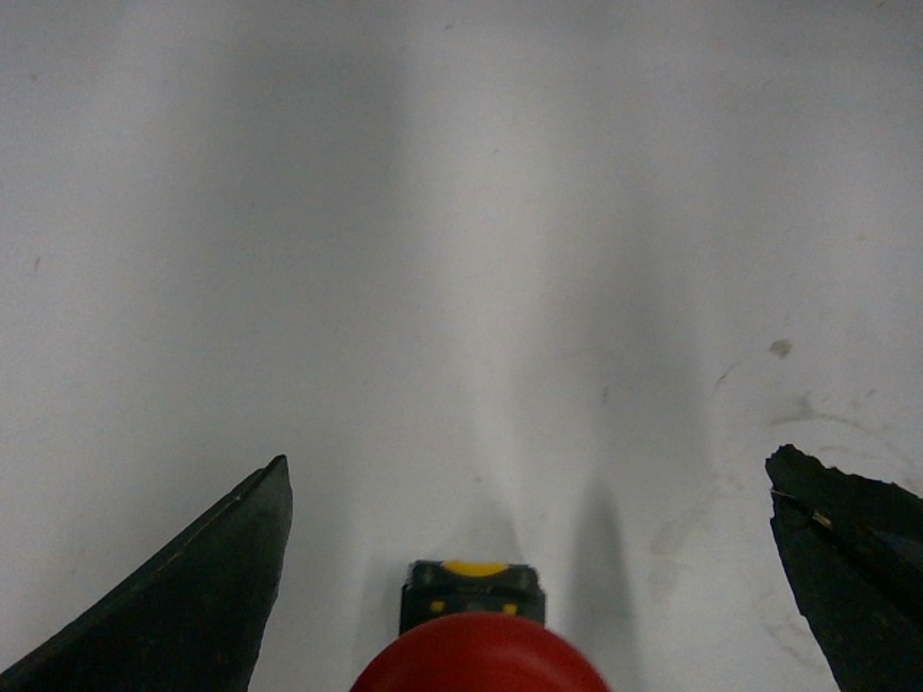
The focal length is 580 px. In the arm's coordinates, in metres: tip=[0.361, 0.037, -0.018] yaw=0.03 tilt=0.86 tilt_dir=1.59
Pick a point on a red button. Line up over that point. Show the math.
Red button: pixel (476, 655)
Spot straight below the gripper: (511, 509)
Offset right in the image ≈ -0.009 m
Offset up in the image ≈ -0.023 m
Image right, in the arm's axes = (cos(yaw), sin(yaw)) = (cos(0.03), sin(0.03)) = (1.000, 0.030)
Image up, in the arm's axes = (-sin(yaw), cos(yaw)) = (-0.030, 1.000)
Move = offset right × image right + offset up × image up = -0.009 × (1.000, 0.030) + (-0.023) × (-0.030, 1.000) = (-0.008, -0.023) m
New position = tip + move = (0.361, 0.037) + (-0.008, -0.023) = (0.353, 0.014) m
Distance to move = √((-0.008)² + (-0.023)²) = 0.024 m
Lined up before the move (within 0.02 m)? 0.024 ≥ 0.02, so no
